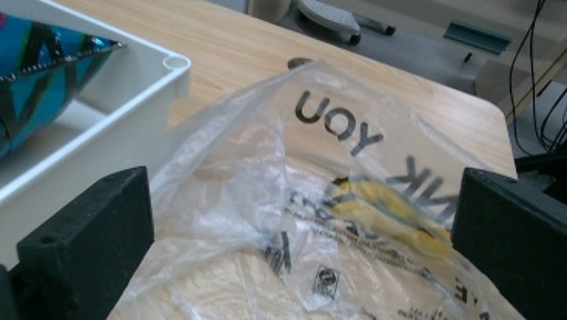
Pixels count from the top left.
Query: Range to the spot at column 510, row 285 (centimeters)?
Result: Roughly 7.8 centimeters from the viewpoint.
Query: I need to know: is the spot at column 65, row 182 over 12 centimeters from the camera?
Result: yes
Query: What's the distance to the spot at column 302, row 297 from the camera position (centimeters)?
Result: Looks like 21.3 centimeters.
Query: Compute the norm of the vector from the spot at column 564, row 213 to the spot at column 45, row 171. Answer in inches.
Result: I get 7.3 inches.
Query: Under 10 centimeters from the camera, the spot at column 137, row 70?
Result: no
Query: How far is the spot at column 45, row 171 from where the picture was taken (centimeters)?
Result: About 14.8 centimeters from the camera.
